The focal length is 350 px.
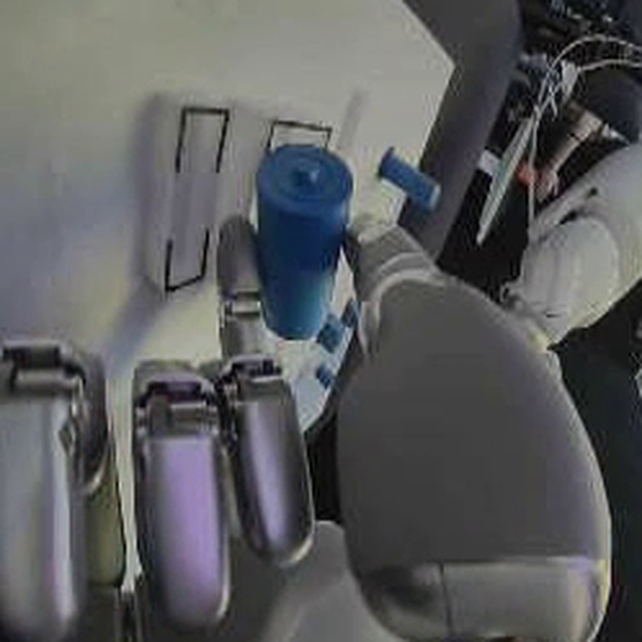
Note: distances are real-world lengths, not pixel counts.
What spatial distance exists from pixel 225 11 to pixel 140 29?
0.03m

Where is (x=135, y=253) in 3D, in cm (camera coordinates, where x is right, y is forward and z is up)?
(-6.8, 11.5, 2.0)

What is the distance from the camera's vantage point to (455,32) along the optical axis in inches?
9.77

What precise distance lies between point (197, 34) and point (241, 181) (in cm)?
5.1

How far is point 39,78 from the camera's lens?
0.06 metres

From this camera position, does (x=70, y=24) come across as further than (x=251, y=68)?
No

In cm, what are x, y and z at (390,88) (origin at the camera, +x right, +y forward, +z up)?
(4.6, 20.8, 12.3)

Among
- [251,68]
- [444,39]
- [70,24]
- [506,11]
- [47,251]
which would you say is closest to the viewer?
[70,24]

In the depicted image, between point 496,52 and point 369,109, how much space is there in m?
0.33

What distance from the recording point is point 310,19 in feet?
0.41

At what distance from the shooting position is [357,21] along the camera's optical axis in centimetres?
15.0

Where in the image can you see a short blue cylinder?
[300, 233]

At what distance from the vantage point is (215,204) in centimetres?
12.9

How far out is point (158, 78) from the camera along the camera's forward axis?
90mm

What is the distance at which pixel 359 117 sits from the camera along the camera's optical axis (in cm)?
19.4

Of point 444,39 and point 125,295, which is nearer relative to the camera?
point 125,295

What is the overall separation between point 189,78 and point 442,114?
0.956 ft

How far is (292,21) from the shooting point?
120 mm
